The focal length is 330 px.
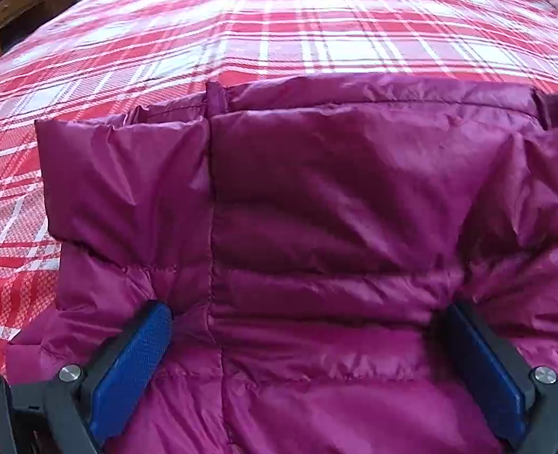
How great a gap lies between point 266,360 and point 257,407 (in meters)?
0.016

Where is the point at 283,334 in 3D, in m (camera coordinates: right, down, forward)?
(0.001, 0.034, 0.101)

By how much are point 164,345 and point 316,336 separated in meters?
0.050

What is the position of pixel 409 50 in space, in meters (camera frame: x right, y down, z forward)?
(0.103, -0.142, 0.222)

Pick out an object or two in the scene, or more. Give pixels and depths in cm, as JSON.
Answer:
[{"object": "magenta puffer jacket", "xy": [329, 215], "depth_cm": 9.5}, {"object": "red plaid bed sheet", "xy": [302, 12], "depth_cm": 27.3}]

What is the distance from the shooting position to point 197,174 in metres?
0.099

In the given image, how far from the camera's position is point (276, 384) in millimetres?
95

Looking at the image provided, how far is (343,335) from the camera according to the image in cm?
10.0

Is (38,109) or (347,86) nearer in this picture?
(347,86)

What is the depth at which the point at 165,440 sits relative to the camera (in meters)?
0.080

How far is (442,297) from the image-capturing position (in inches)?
3.88

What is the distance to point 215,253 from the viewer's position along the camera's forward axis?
0.104 m

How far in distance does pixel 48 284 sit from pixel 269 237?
113mm

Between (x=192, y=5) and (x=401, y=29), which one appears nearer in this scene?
(x=401, y=29)

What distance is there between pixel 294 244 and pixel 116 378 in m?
0.064

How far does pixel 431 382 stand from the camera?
87mm

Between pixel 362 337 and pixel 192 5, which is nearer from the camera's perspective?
pixel 362 337

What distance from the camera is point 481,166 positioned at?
0.090 m
